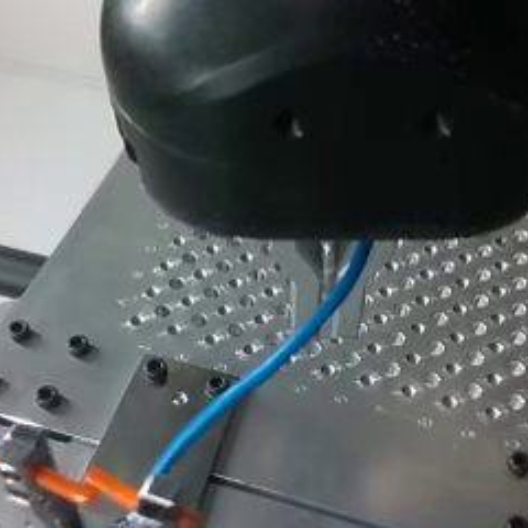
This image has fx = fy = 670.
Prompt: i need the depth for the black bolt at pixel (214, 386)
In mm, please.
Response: 311 millimeters

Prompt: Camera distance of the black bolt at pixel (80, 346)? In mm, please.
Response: 323 millimeters

